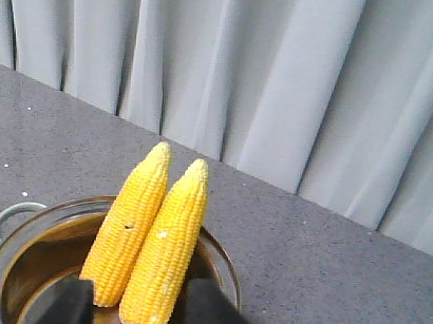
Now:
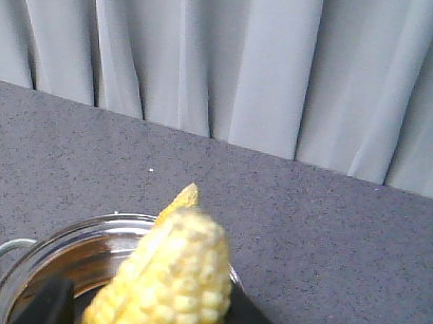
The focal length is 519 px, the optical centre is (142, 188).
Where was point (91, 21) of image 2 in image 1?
[129, 34]
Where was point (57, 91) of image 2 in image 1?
[82, 95]
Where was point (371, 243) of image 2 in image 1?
[357, 279]
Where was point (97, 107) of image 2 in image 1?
[118, 116]
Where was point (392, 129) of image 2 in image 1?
[392, 176]
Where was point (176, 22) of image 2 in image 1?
[209, 46]
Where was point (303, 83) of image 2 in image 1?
[317, 120]
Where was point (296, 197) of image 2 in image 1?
[292, 227]
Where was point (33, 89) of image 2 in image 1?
[60, 90]
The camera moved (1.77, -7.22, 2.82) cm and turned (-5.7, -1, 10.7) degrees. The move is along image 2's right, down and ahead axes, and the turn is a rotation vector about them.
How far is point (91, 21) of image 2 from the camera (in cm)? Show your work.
In image 1: (129, 34)
Lens distortion: small
Corrected for the turn = (129, 34) rotated by (5.7, 1, -10.7) degrees = (103, -19)
Shift in y = -19 − 21 = -40 px
Pixels from centre = -19 − 188 = -207 px
Depth = (focal length × move down − pixels from centre × move ahead) ÷ shift = (519 × (-7.22) − (-207) × 2.82) ÷ (-40) = (-3747.18 − (-583.74)) ÷ (-40) = -3163.44 ÷ (-40) = 79.1 cm
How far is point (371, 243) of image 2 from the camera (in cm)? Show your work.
In image 1: (357, 279)
Lens distortion: small
Corrected for the turn = (357, 279) rotated by (5.7, 1, -10.7) degrees = (374, 185)
Shift in y = 185 − 243 = -58 px
Pixels from centre = 185 − 188 = -3 px
Depth = (focal length × move down − pixels from centre × move ahead) ÷ shift = (519 × (-7.22) − (-3) × 2.82) ÷ (-58) = (-3747.18 − (-8.46)) ÷ (-58) = -3738.72 ÷ (-58) = 64.5 cm
